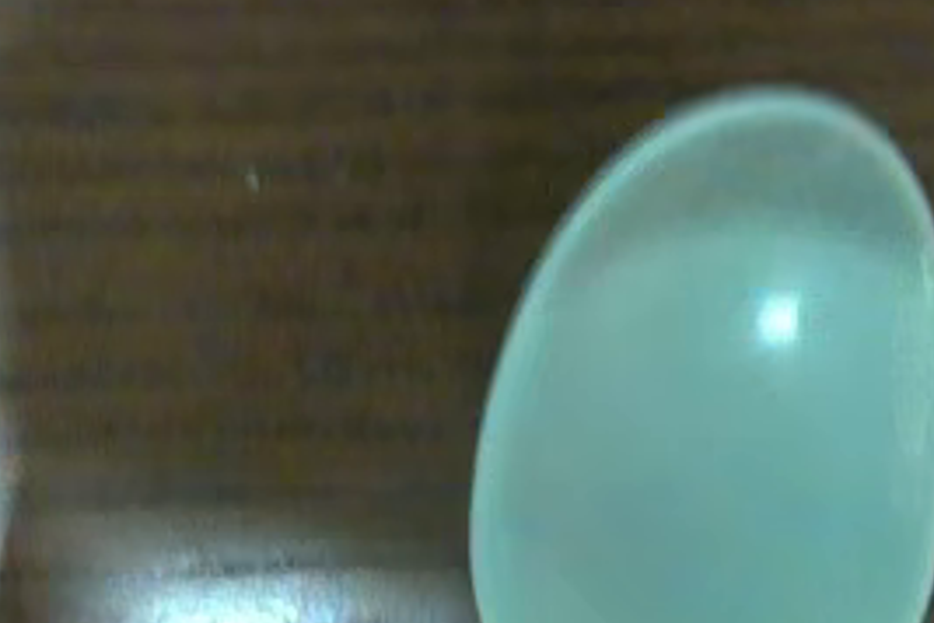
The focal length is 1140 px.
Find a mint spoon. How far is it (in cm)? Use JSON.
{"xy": [715, 432], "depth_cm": 7.6}
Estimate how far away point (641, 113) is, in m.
0.08
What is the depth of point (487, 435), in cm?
8.2
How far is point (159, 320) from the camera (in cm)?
8.1
